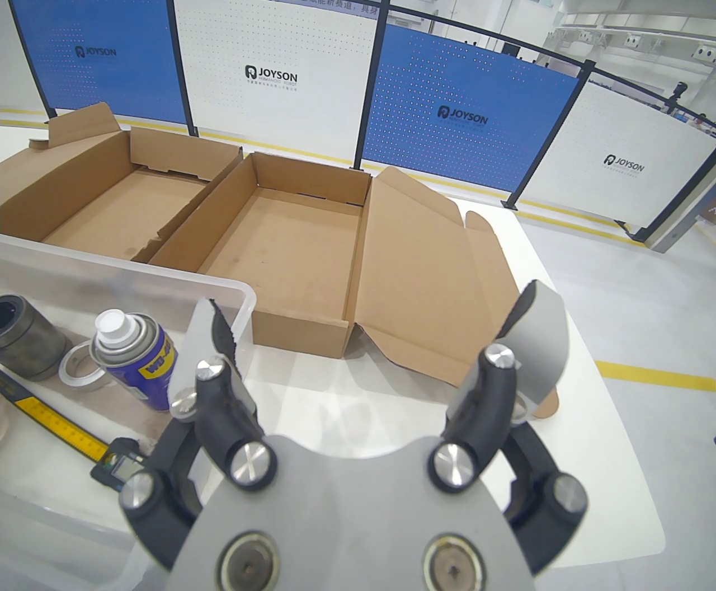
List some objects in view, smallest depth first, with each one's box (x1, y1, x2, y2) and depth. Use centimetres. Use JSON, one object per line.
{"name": "blue spray can", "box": [90, 309, 177, 411], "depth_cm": 17.0}
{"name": "white tape roll", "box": [58, 340, 112, 392], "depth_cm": 22.8}
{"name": "open cardboard box", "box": [0, 103, 243, 262], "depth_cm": 40.3}
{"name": "open cardboard box", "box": [150, 153, 519, 386], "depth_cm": 41.0}
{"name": "white partition panel", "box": [175, 0, 376, 163], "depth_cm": 195.3}
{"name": "blue partition panel", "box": [363, 25, 577, 191], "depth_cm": 198.8}
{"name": "white partition panel", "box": [524, 83, 716, 227], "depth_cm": 202.1}

